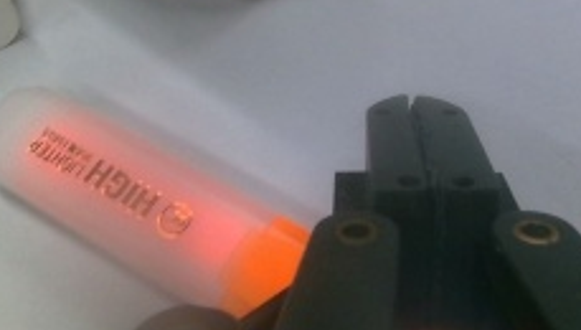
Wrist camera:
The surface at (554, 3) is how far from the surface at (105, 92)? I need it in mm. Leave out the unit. 128
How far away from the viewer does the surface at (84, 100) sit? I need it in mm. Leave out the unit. 160
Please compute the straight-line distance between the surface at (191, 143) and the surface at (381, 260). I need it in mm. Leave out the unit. 91
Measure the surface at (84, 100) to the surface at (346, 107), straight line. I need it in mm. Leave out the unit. 73
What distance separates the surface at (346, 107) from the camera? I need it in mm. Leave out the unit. 142
